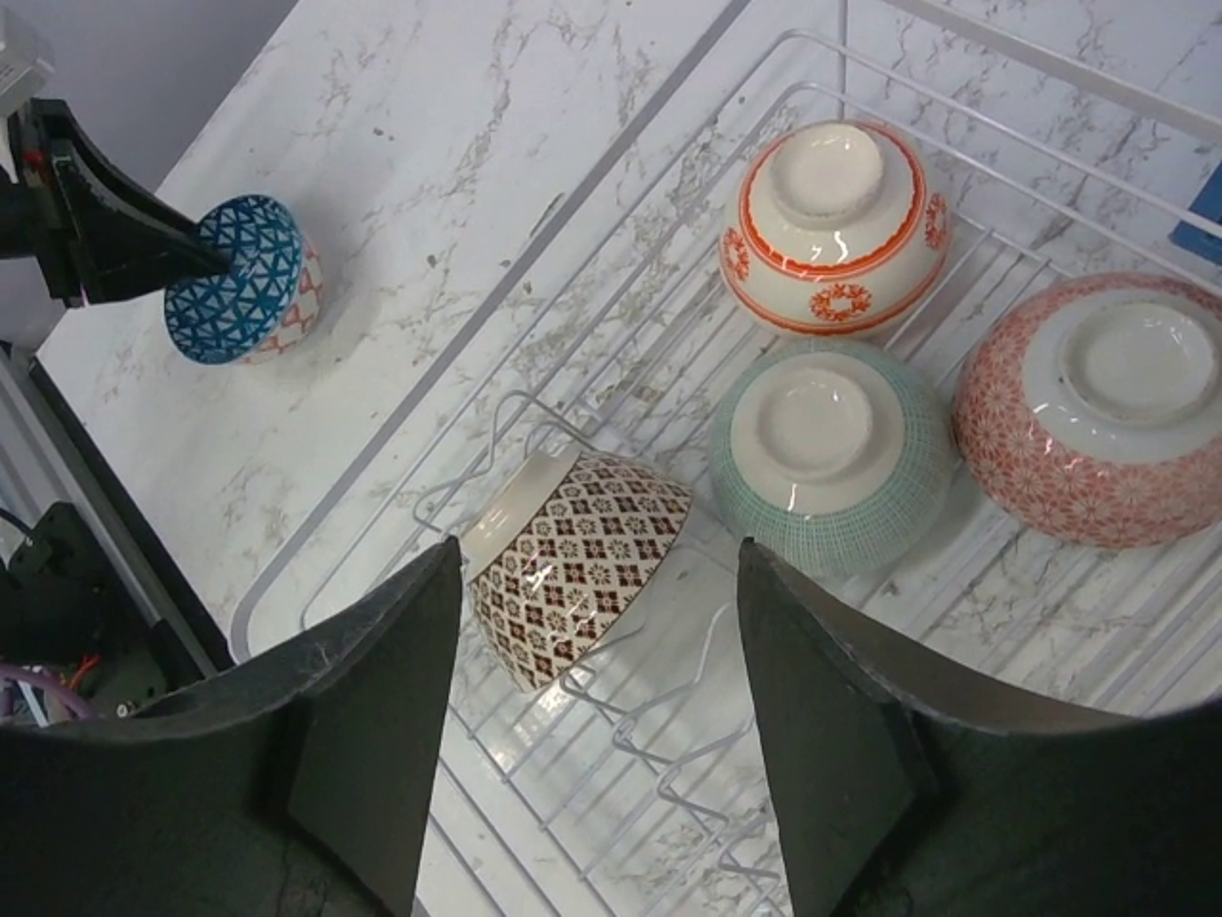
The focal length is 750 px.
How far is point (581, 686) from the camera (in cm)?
39.6
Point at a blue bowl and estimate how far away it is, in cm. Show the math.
Pixel: (218, 316)
Edges: (197, 362), (275, 202)
Apparent size = √((275 − 197)² + (362 − 202)²) = 178 px
Real size ≈ 11.9 cm
Distance = focal length × real size ÷ apparent size = 750 × 11.9 ÷ 178 = 50.1 cm
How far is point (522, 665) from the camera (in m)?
0.294
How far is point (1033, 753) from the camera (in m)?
0.047
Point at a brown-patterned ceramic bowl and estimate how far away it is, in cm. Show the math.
Pixel: (566, 545)
Edges: (491, 640), (632, 463)
Apparent size = √((632 − 491)² + (640 − 463)²) = 226 px
Real size ≈ 9.2 cm
Distance = focal length × real size ÷ apparent size = 750 × 9.2 ÷ 226 = 30.5 cm
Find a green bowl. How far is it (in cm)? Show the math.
Pixel: (829, 438)
Edges: (726, 396), (936, 513)
Apparent size = √((936 − 726)² + (513 − 396)²) = 240 px
Real size ≈ 10.3 cm
Distance = focal length × real size ÷ apparent size = 750 × 10.3 ÷ 240 = 32.2 cm
